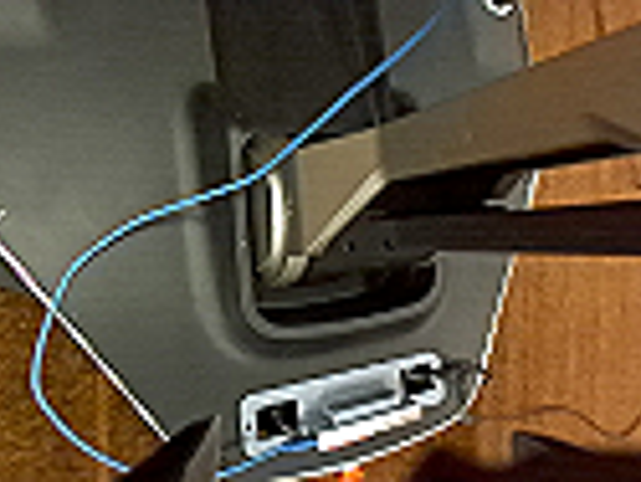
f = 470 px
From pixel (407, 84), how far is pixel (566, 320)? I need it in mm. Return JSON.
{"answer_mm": 915}
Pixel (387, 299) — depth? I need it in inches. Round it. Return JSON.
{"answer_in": 18}
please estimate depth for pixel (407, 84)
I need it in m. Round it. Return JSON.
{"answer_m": 0.51}
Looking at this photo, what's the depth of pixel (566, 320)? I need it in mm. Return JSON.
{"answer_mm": 1181}
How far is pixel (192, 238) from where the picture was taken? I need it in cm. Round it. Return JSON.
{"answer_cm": 37}
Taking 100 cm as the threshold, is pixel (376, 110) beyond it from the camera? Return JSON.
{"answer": false}
